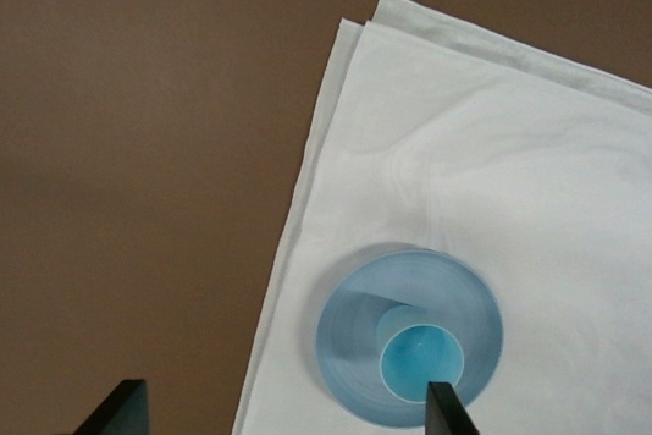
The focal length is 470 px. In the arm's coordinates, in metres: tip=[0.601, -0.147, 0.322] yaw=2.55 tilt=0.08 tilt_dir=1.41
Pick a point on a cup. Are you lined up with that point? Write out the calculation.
Cup: at (420, 363)
Where the gripper would land: (296, 241)
Gap right in the picture ≈ 0.121 m
Gap up in the picture ≈ -0.120 m
Picture right, in the arm's axes = (cos(yaw), sin(yaw)) = (cos(2.55), sin(2.55)) = (-0.830, 0.558)
Picture up, in the arm's axes = (-sin(yaw), cos(yaw)) = (-0.558, -0.830)
Move = gap right × picture right + gap up × picture up = 0.121 × (-0.830, 0.558) + (-0.120) × (-0.558, -0.830) = (-0.033, 0.167) m
Goal = tip + move = (0.601, -0.147) + (-0.033, 0.167) = (0.568, 0.020) m
Length of the move = √((-0.033)² + 0.167²) = 0.170 m
Lined up (within 0.02 m)? 0.170 ≥ 0.02, so no
